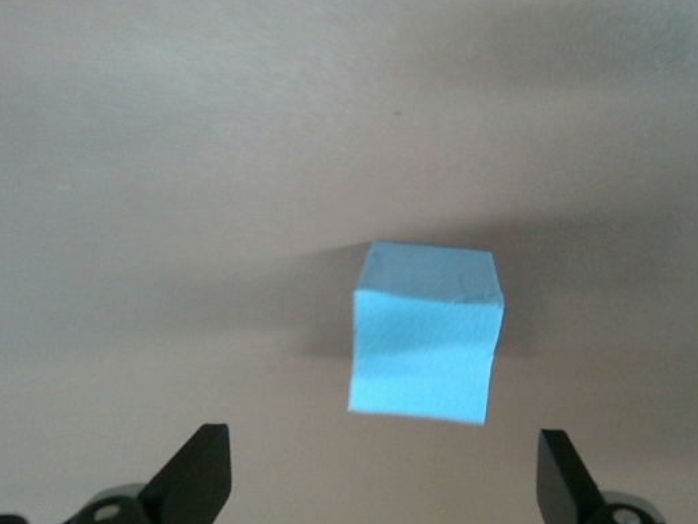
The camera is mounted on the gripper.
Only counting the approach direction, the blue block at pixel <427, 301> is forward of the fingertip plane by 5 cm.
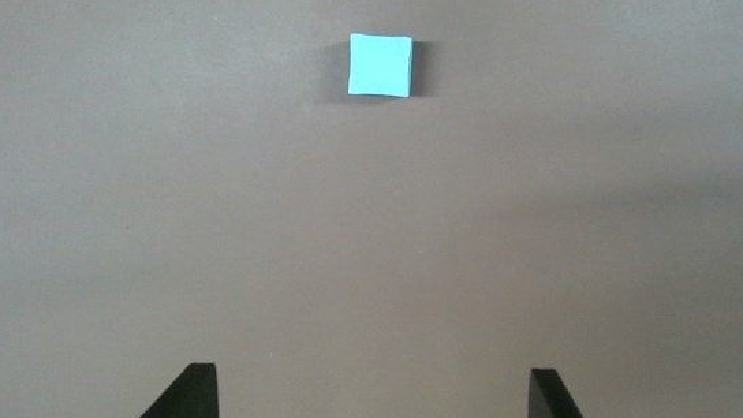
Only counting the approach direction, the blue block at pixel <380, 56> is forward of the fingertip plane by 38 cm.
